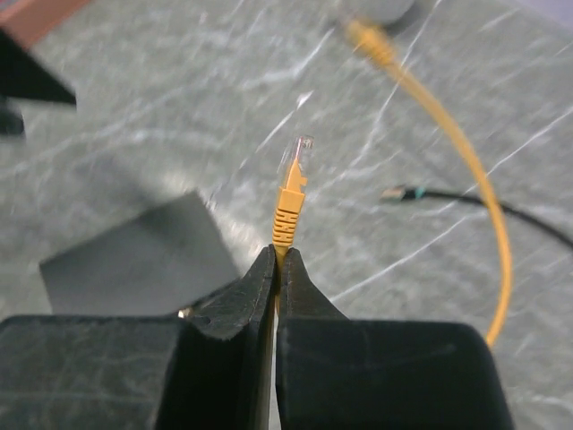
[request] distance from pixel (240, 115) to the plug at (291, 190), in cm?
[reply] 29.4 centimetres or so.
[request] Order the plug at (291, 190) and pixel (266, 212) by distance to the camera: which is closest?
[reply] Closer: the plug at (291, 190)
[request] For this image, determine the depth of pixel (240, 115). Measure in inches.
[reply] Looks like 15.8 inches.
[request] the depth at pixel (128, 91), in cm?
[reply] Pixel (128, 91) sits about 41.0 centimetres away.
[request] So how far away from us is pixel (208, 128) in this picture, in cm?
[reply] Maybe 39.4 centimetres.
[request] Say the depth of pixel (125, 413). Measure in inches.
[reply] I'd estimate 1.1 inches.
